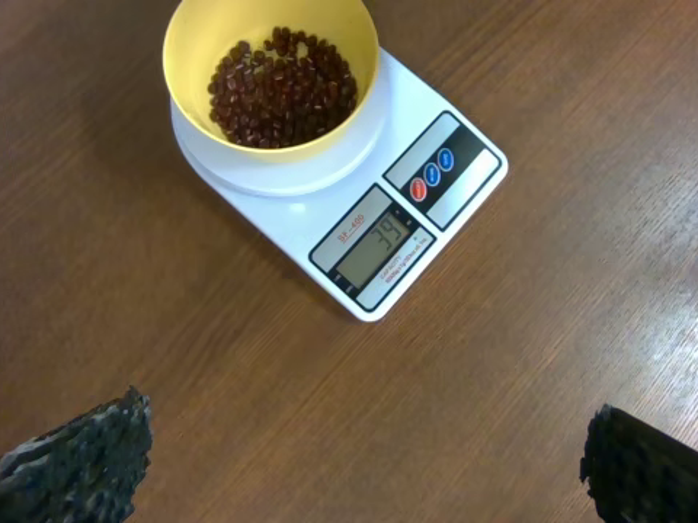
### I'm trying to figure out if the spot at pixel 665,477 or the spot at pixel 18,202 is closer to the camera. Which?
a) the spot at pixel 665,477
b) the spot at pixel 18,202
a) the spot at pixel 665,477

### For this image, is the spot at pixel 434,93 less than 10 centimeters away from the camera?
a) Yes
b) No
b) No

### Can you tell how far the spot at pixel 98,148 is from the camera?
a) 48.7 centimeters
b) 34.5 centimeters
c) 68.8 centimeters
b) 34.5 centimeters

### Has the spot at pixel 25,429 got more than 60 centimeters of space between it and the camera?
a) No
b) Yes
a) No

### Report the depth value at the spot at pixel 461,131.
a) 67.6 centimeters
b) 32.4 centimeters
b) 32.4 centimeters

